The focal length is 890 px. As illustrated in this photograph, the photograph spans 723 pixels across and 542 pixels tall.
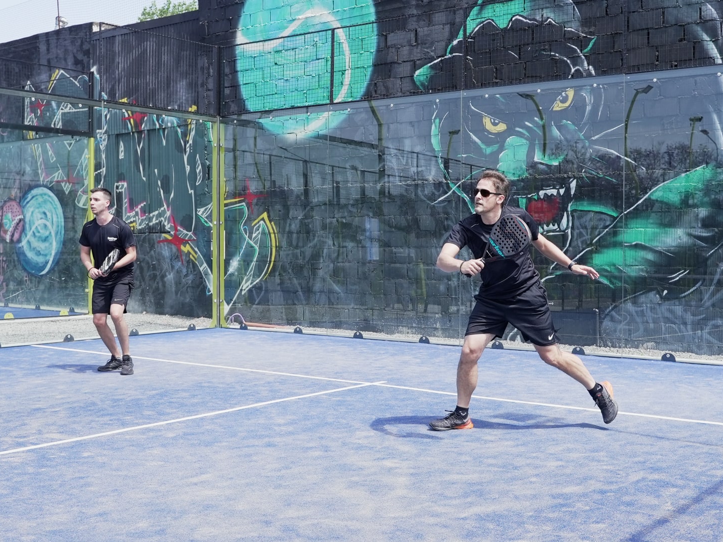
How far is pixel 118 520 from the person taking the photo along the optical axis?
13.6 ft

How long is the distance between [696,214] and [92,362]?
6.97 m

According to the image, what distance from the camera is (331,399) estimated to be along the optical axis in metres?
7.50

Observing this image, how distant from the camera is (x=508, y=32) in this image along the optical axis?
1216 cm

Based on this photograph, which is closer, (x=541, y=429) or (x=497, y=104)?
(x=541, y=429)

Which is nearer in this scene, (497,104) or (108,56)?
(497,104)

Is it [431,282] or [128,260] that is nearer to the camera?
[128,260]

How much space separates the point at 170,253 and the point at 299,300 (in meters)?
3.08

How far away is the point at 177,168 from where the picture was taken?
14624 mm

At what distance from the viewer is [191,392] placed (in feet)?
25.9

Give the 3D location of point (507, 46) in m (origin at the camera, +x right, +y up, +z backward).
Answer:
(2.00, 3.07, -12.14)

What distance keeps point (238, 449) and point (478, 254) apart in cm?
216

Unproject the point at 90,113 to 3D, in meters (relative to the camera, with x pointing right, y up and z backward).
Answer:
(-4.54, 2.65, -14.87)

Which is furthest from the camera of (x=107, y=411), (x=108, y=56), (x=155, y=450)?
(x=108, y=56)

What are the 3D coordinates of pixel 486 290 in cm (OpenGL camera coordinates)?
(90, -14, -640)

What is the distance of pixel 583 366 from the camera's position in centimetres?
614

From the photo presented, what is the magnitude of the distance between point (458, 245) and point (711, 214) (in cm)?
495

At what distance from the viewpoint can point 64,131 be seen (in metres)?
14.6

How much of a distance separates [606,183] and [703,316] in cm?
191

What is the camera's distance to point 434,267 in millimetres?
12034

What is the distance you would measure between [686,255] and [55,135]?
1005cm

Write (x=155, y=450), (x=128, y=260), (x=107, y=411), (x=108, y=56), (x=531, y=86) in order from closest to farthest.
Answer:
(x=155, y=450)
(x=107, y=411)
(x=128, y=260)
(x=531, y=86)
(x=108, y=56)

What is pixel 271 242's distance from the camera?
1354cm
